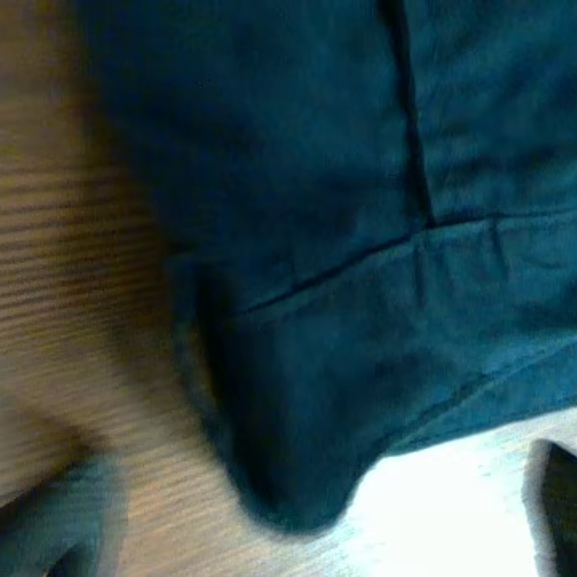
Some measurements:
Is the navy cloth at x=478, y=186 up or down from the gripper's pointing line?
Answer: up
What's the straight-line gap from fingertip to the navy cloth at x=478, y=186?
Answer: roughly 7.2 cm
